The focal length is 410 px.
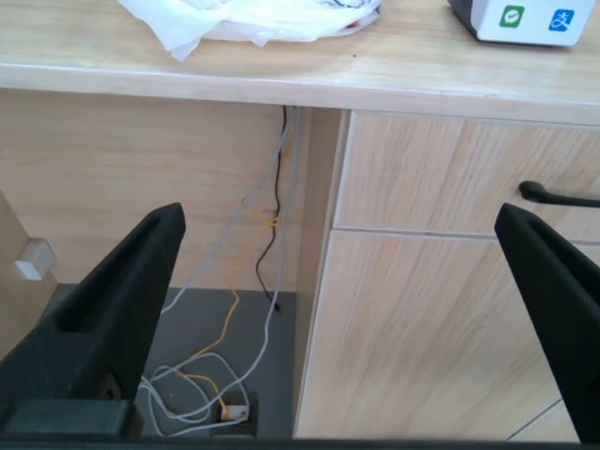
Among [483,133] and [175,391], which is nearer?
[483,133]

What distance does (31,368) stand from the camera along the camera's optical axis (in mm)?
71

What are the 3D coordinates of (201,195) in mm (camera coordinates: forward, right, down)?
(1028, -242, -71)

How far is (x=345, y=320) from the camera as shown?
0.545 meters

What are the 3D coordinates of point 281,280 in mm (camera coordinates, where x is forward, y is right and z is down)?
(1245, -54, 170)

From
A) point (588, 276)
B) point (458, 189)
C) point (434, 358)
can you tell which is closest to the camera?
point (588, 276)

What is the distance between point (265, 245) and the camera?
3.758 ft

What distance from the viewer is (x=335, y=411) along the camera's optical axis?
76.1 centimetres

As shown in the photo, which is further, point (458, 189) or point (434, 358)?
point (434, 358)

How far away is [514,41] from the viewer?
355 mm

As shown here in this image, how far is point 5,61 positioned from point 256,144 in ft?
2.046

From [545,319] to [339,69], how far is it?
25.3cm

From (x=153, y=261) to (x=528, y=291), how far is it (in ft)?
0.329

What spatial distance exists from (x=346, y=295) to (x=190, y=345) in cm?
79.7

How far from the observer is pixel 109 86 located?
0.304m

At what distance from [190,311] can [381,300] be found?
33.51 inches

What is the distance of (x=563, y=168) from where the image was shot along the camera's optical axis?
14.00 inches

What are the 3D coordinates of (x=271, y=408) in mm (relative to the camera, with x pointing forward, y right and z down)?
(1075, -74, 483)

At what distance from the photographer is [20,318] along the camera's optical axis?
3.709ft

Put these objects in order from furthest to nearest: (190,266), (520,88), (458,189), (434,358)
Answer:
(190,266) → (434,358) → (458,189) → (520,88)

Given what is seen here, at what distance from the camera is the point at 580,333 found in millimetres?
87

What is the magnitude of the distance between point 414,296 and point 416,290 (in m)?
0.014

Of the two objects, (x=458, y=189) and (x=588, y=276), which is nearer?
(x=588, y=276)
